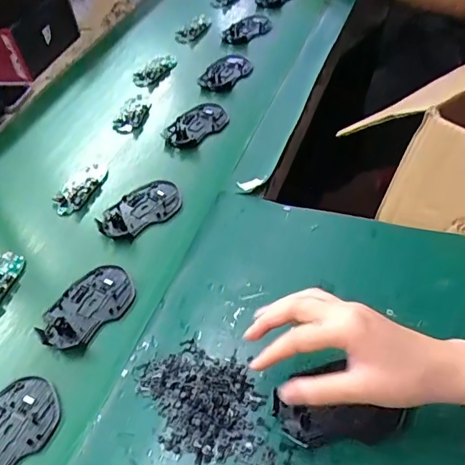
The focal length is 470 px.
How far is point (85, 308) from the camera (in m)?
0.49
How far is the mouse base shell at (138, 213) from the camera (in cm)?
58.9
